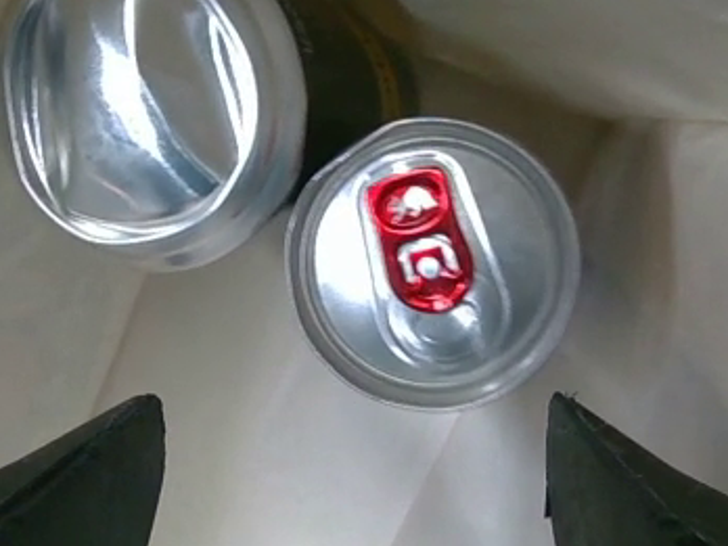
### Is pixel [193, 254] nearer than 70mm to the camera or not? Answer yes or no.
no

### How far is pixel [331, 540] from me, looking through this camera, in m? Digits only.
0.294

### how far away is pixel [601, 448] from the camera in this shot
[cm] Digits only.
11.1

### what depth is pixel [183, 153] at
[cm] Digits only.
13.4

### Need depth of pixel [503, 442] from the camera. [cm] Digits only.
24.6

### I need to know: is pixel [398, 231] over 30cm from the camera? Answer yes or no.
no

